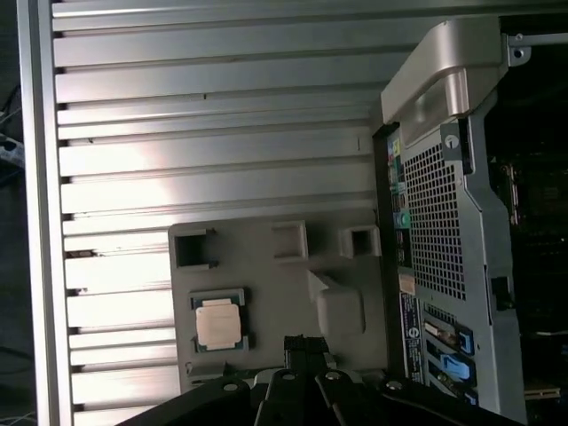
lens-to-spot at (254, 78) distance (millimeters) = 378
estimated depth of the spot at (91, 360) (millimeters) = 364
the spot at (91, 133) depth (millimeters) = 372
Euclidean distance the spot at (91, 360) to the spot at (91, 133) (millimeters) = 240
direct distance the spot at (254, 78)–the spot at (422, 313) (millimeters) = 292
